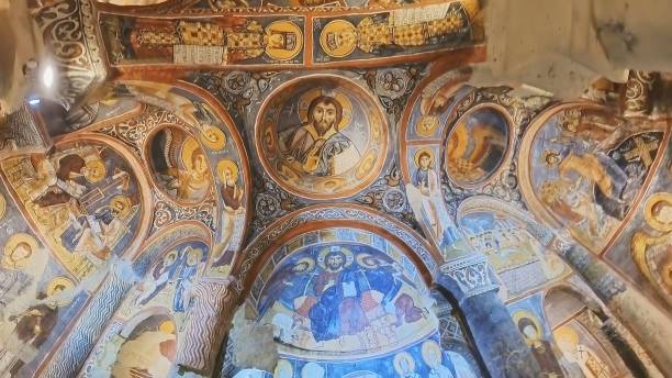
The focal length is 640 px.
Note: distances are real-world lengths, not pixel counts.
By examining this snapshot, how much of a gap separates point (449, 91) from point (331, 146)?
2060 millimetres

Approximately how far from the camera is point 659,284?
8188mm

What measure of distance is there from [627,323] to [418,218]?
3034 mm

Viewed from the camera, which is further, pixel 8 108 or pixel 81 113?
pixel 81 113

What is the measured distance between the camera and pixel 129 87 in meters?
8.34

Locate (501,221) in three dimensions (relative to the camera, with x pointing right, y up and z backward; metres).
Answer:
(2.45, -0.48, -9.53)

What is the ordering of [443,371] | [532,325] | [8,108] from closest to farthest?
[8,108] < [532,325] < [443,371]

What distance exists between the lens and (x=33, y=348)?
9.10m

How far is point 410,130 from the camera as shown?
362 inches

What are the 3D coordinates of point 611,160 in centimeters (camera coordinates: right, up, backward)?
(369, 38, -862)

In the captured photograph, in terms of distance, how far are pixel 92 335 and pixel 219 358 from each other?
7.93ft

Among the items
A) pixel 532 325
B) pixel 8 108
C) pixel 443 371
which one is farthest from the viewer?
pixel 443 371

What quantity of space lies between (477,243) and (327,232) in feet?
7.59

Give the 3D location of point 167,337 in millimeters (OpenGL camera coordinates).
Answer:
(-2708, -2391, -10320)

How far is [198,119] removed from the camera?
916 centimetres

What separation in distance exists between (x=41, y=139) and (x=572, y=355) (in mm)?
8179

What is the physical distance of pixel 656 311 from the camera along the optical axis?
26.7 feet

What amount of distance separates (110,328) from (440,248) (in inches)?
201

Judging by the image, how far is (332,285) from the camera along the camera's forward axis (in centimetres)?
1105

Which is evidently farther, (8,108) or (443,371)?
(443,371)

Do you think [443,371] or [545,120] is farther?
[443,371]

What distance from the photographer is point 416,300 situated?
10906 millimetres

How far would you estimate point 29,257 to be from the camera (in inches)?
368
